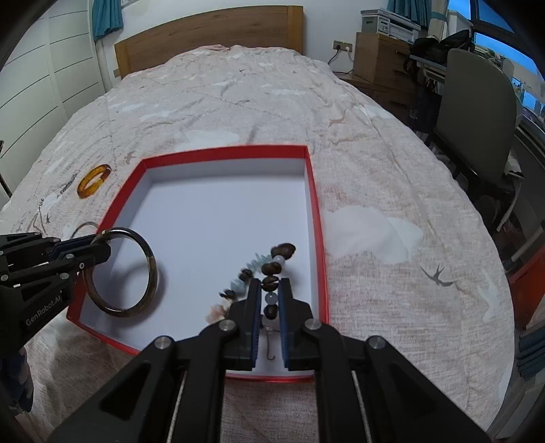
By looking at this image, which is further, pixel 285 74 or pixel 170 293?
pixel 285 74

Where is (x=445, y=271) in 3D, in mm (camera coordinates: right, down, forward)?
(162, 39, 138)

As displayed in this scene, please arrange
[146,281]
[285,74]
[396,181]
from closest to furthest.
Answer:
1. [146,281]
2. [396,181]
3. [285,74]

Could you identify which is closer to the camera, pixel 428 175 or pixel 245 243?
pixel 245 243

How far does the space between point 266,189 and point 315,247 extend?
101mm

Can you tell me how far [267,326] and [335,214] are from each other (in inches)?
4.70

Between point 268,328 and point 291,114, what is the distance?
37.1 cm

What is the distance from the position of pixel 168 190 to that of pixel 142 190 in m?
0.04

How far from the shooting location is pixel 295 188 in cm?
22.0

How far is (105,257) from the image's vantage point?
5.51 inches

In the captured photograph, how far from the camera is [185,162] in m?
0.22

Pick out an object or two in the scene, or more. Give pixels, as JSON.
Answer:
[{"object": "beaded bracelet", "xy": [273, 266]}]

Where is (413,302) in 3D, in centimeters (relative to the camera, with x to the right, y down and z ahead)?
(11.3, 5.7, 12.8)

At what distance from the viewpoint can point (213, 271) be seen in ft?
0.55

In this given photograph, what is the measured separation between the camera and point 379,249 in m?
0.16

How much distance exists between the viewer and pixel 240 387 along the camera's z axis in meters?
0.11

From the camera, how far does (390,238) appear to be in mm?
166

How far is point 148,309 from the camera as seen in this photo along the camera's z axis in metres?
0.14
